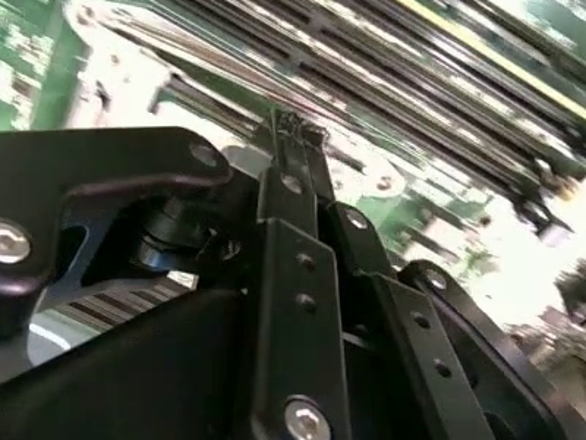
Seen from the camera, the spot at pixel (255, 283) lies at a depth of 9.1 centimeters.
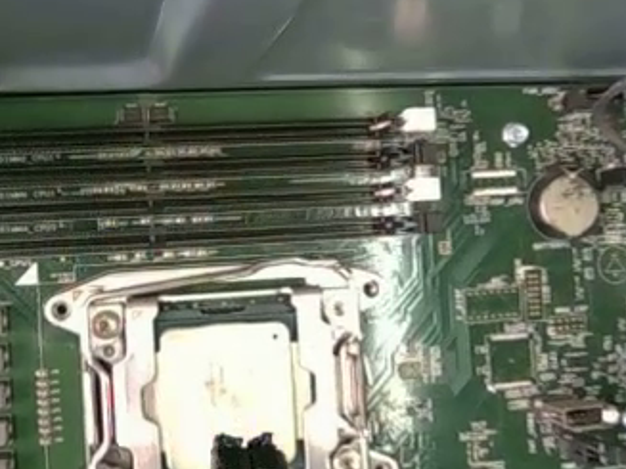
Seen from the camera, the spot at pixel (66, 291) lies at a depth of 21.8 centimeters.
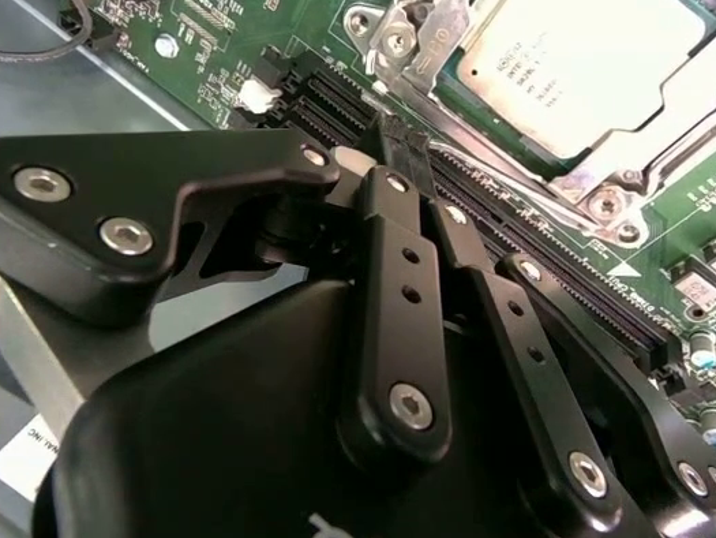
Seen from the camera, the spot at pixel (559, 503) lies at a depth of 7.1 centimeters.
